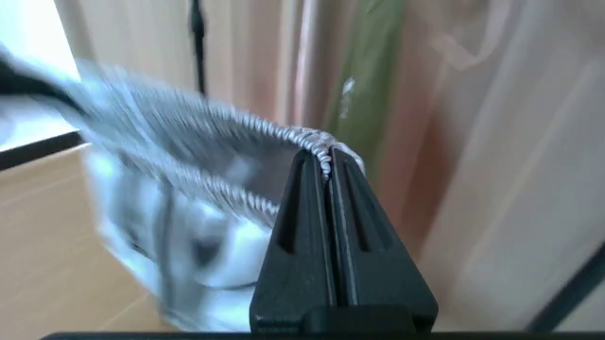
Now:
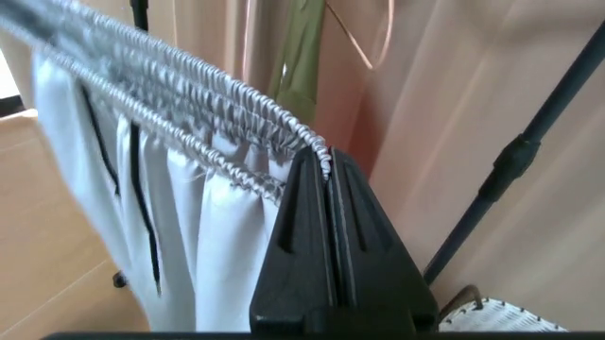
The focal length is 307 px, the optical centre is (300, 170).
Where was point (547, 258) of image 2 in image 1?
out of view
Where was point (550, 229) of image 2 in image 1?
out of view
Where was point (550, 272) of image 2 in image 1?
out of view
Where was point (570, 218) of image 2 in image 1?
out of view
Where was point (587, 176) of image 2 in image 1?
out of view
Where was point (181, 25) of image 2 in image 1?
[240, 48]
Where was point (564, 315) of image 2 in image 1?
out of view
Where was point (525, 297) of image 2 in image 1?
out of view
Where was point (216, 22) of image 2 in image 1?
[274, 43]
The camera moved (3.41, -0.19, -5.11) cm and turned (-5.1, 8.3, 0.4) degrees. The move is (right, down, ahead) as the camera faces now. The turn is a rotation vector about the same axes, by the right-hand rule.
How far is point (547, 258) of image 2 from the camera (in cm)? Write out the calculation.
In image 1: out of view, so can't triangulate
Estimated depth ≈ 60.3 cm
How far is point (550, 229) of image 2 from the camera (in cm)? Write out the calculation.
In image 1: out of view, so can't triangulate
Estimated depth ≈ 58.3 cm
